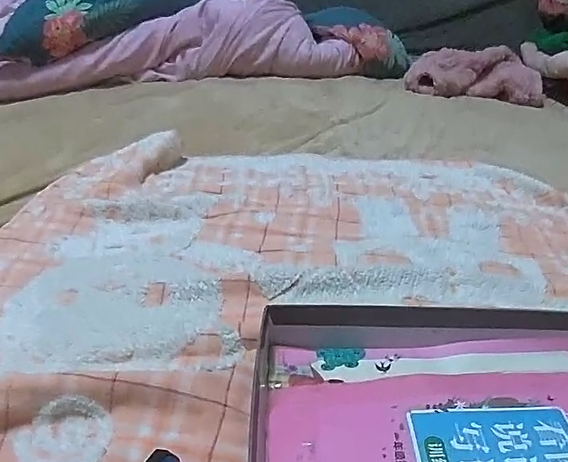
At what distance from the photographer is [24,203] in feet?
2.06

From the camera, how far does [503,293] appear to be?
0.45 m

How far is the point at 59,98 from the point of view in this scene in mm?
1240

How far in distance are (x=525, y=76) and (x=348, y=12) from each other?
56.8 centimetres

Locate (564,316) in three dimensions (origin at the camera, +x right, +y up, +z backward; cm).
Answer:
(23.2, -6.6, -36.4)

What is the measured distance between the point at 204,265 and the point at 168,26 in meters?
1.07

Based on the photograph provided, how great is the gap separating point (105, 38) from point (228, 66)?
36.8cm

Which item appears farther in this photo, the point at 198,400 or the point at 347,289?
the point at 347,289

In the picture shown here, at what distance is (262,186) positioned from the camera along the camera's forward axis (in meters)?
0.65

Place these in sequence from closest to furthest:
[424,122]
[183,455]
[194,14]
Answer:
1. [183,455]
2. [424,122]
3. [194,14]

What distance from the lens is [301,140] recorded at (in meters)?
0.86

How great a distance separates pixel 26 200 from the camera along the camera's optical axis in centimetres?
63.4

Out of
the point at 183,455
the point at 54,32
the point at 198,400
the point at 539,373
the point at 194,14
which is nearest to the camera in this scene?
the point at 183,455

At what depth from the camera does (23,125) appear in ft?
3.39

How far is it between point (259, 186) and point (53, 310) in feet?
1.05

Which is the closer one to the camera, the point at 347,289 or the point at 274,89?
the point at 347,289

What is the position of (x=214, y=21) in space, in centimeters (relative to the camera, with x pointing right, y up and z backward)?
(-21.5, 59.1, -131.8)

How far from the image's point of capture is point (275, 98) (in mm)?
1142

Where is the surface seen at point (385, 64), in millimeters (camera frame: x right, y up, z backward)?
(281, 507, -1425)

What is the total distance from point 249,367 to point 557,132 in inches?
42.15

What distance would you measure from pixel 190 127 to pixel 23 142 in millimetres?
352

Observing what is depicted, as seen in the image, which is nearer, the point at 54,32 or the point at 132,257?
the point at 132,257

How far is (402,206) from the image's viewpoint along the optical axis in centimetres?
61.6
